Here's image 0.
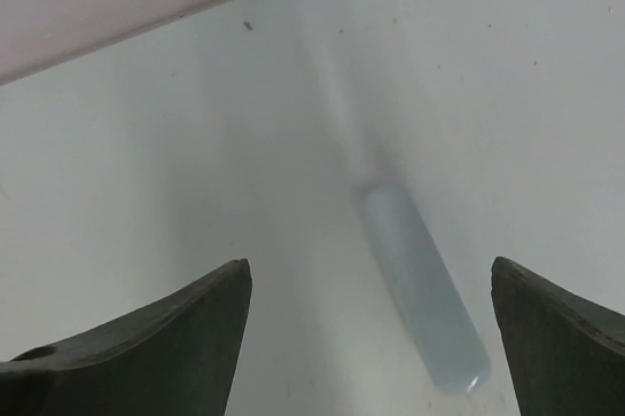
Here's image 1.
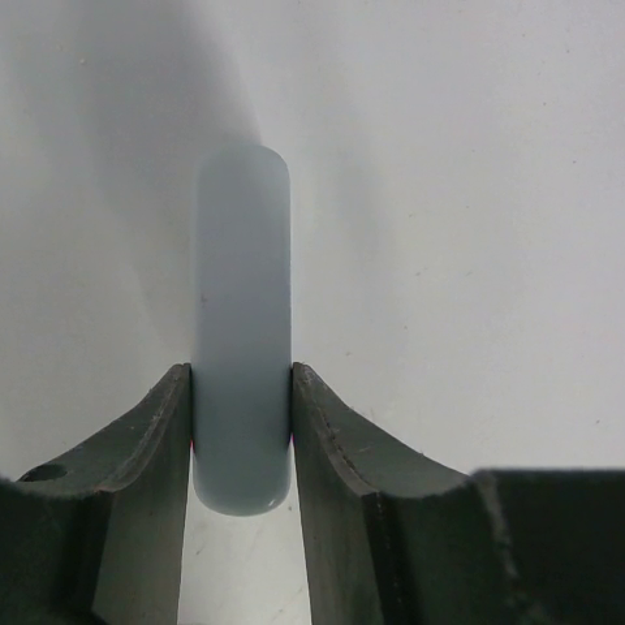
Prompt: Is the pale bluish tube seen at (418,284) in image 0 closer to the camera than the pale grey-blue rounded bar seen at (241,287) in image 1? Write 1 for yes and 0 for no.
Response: 0

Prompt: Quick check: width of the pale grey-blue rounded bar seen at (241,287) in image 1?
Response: about 2.6 centimeters

